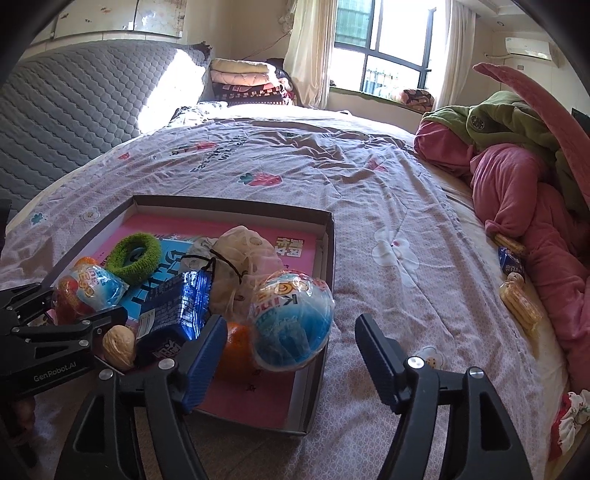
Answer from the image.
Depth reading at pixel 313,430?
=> Maybe 11.3 cm.
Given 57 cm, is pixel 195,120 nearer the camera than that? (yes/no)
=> no
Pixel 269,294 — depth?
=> Roughly 11.6 cm.
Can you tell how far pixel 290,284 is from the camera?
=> 11.8 cm.
